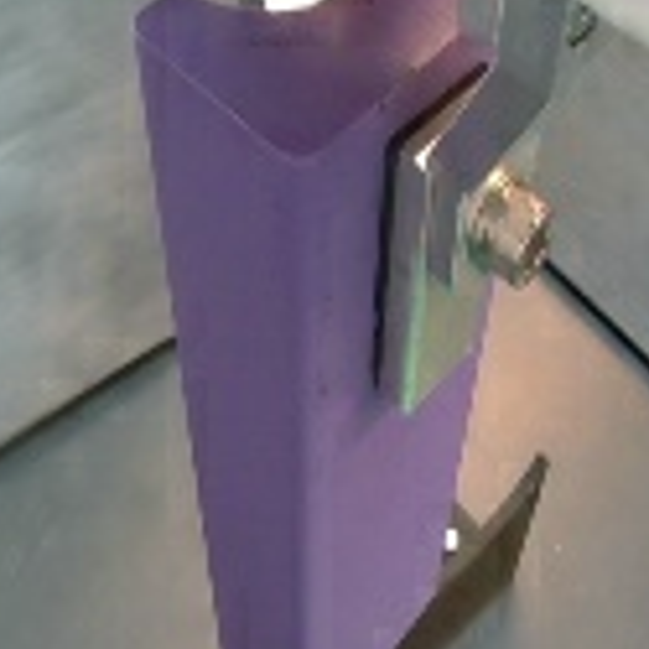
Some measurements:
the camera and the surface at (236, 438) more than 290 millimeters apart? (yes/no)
no
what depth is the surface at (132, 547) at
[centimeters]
roughly 43.7 centimeters
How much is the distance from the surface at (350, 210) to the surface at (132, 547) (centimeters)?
roughly 33.6 centimeters
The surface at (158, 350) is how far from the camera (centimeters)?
roughly 52.3 centimeters
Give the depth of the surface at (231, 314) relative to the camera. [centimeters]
roughly 15.3 centimeters
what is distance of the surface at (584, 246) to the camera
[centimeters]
roughly 57.9 centimeters
